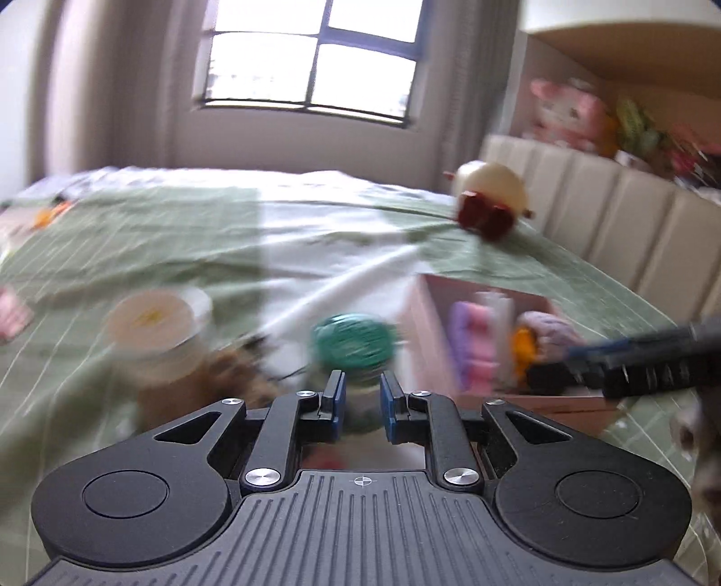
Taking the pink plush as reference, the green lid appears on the left side in the photo.
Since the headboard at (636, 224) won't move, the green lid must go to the right in the image to meet it.
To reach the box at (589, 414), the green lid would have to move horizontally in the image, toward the right.
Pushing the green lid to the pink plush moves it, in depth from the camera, farther
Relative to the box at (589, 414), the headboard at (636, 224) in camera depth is farther.
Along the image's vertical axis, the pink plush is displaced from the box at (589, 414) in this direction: up.
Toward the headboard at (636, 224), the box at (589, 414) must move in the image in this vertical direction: up.
